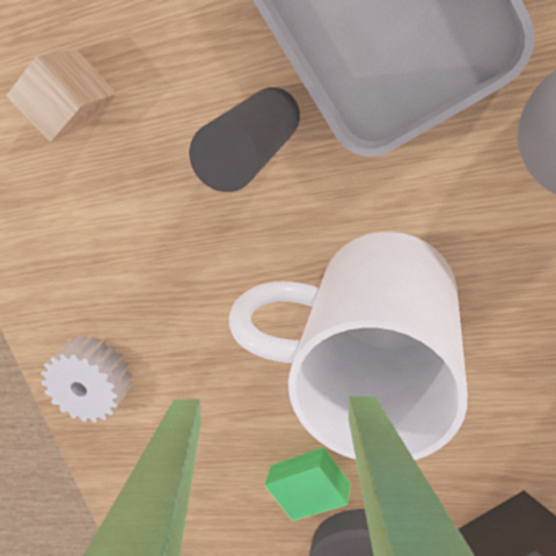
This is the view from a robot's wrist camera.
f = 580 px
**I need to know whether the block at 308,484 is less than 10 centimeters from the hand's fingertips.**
no

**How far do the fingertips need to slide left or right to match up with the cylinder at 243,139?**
left: 1.0 centimeters

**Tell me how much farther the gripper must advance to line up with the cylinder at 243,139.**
9.0 centimeters

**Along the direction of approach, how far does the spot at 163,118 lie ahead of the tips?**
18.3 centimeters

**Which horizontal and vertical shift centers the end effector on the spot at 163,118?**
left: 5.5 centimeters, then up: 4.7 centimeters

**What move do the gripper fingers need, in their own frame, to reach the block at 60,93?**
left: 9.6 centimeters, then up: 6.2 centimeters, then forward: 15.7 centimeters

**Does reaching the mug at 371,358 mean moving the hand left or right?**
right

